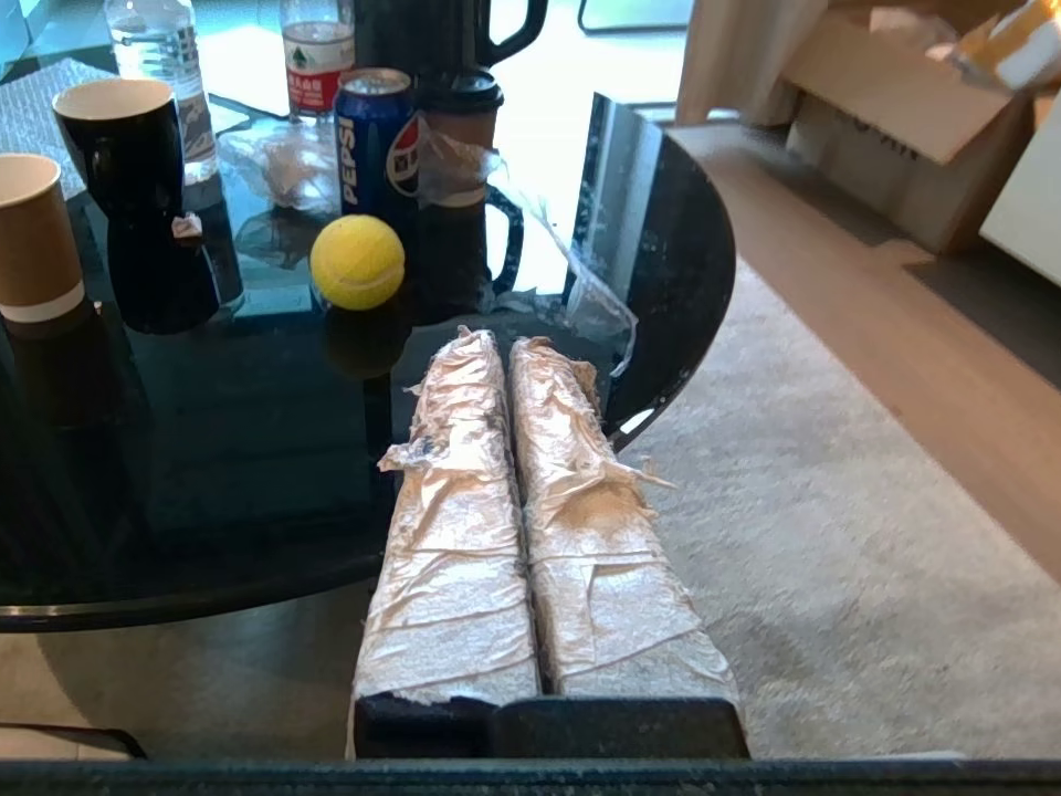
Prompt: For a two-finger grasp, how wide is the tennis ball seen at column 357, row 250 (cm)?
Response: Around 6.4 cm across.

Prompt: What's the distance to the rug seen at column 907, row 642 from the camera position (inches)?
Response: 31.8 in, roughly.

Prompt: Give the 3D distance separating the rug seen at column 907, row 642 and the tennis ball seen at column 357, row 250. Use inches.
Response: That's roughly 30.7 in.

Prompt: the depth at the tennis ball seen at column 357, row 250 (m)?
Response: Roughly 0.481 m from the viewpoint.

